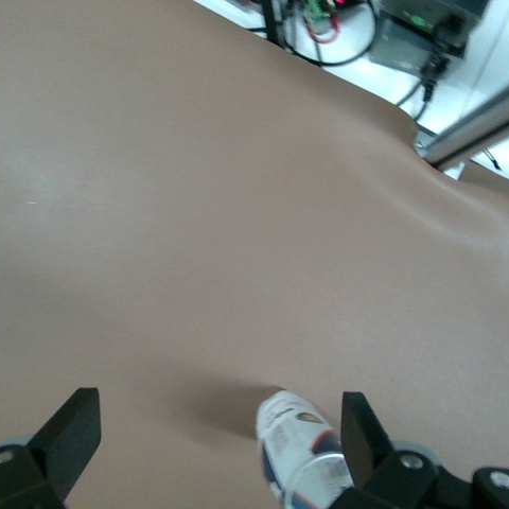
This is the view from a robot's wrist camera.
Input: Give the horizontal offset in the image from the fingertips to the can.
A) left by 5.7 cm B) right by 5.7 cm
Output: B) right by 5.7 cm
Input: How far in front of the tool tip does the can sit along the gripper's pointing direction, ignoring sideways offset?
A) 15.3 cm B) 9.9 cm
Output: A) 15.3 cm
